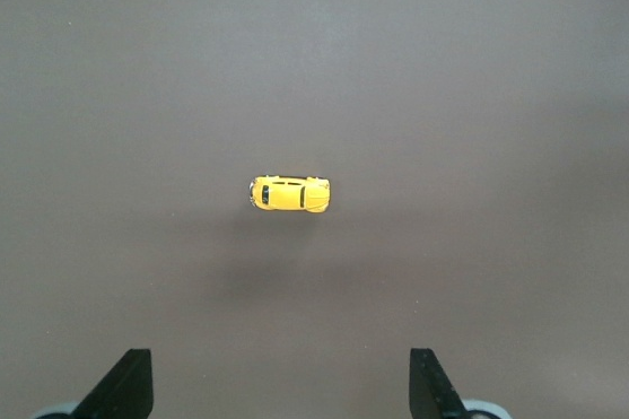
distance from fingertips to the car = 16.7 inches
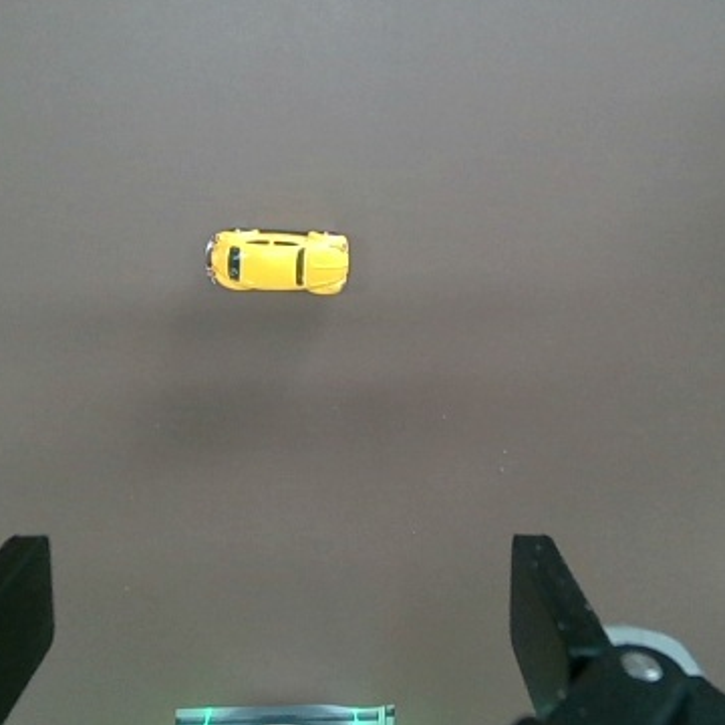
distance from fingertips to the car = 16.8 inches
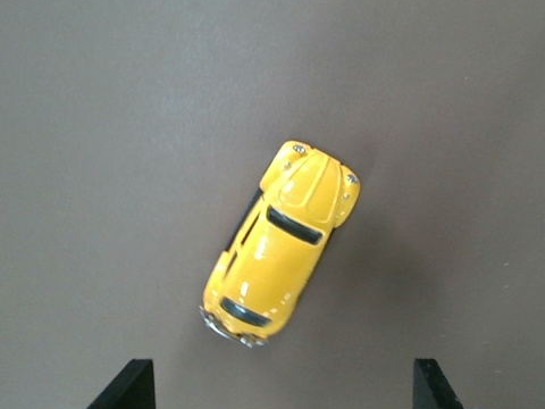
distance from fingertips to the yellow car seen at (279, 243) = 2.4 inches
